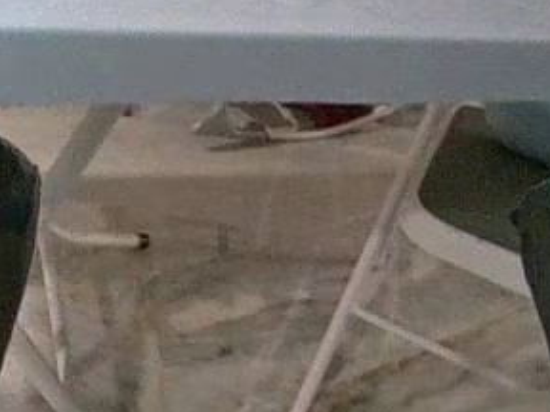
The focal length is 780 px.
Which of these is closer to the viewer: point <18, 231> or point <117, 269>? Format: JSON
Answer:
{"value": "point <18, 231>"}
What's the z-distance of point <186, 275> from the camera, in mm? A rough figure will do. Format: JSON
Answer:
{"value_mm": 1297}
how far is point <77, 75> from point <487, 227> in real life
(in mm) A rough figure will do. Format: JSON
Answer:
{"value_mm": 622}
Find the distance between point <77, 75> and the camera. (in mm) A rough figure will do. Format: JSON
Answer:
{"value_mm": 369}
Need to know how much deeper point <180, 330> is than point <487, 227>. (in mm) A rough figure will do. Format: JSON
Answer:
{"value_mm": 312}
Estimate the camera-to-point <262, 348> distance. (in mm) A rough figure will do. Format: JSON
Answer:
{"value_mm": 1213}
